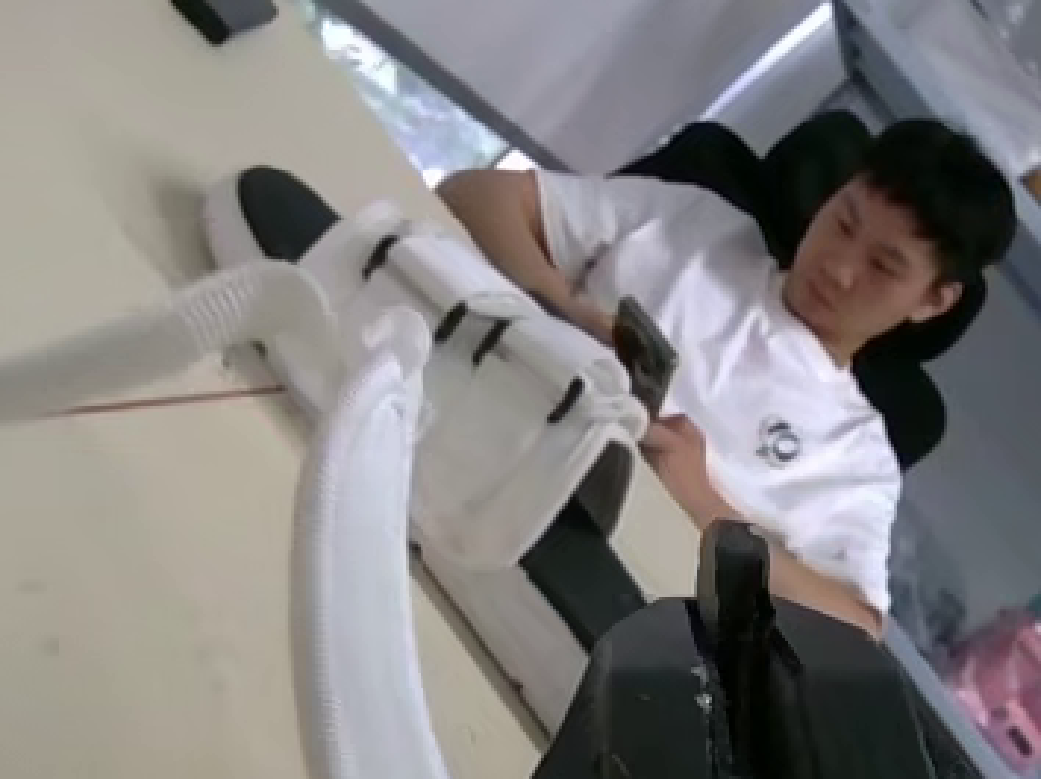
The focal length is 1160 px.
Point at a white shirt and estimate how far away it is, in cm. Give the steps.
Pixel: (804, 460)
Edge pixels: (609, 180), (887, 568)
Size in pixels = √((887 − 609)² + (568 − 180)²) = 477 px
True size ≈ 50.4 cm
Depth = focal length × true size ÷ size in pixels = 1160 × 50.4 ÷ 477 = 122.6 cm
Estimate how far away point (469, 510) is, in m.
0.323
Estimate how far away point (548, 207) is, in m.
1.181
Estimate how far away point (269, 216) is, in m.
0.343
